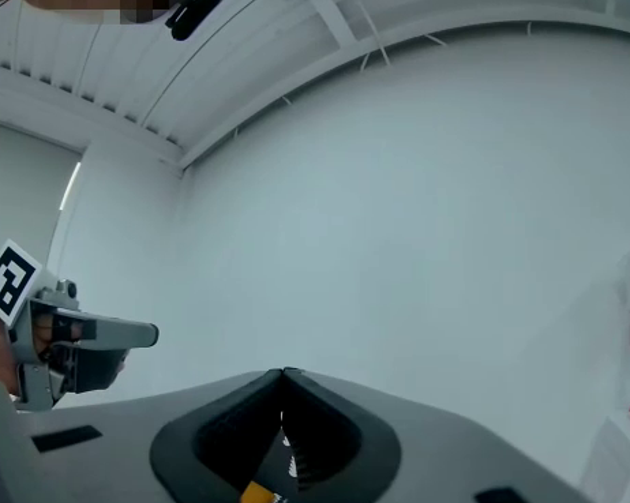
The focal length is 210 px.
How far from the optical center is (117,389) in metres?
0.990

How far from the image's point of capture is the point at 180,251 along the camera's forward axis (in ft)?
5.580

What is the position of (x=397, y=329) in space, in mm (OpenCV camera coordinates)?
(327, 297, 759)

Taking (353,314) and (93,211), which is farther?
(93,211)

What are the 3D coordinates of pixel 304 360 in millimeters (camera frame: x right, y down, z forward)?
(-37, 510, 890)

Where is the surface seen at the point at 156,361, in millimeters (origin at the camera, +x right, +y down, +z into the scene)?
(-1384, 985, 1347)

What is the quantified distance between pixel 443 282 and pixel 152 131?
9.290 ft

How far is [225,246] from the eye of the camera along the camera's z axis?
1388 millimetres

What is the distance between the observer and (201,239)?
1.570 m

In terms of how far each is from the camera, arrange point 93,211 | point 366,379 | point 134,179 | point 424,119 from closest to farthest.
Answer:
point 366,379, point 424,119, point 93,211, point 134,179

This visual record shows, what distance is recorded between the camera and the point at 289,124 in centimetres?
143.7

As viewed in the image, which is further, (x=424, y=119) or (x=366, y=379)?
(x=424, y=119)

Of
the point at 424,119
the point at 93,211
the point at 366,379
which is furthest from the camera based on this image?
the point at 93,211

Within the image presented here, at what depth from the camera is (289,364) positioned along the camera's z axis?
36.12 inches

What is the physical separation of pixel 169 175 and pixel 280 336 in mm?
2148

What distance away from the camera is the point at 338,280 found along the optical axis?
93.6 cm

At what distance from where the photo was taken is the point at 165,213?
1.782 metres

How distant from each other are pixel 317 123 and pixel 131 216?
5.922 ft

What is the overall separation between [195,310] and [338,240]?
1.192 metres

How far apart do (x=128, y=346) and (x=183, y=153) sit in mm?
2653

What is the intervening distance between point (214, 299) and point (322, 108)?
1.552 meters

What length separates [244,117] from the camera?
159.4 cm

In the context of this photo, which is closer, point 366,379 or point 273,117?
point 366,379
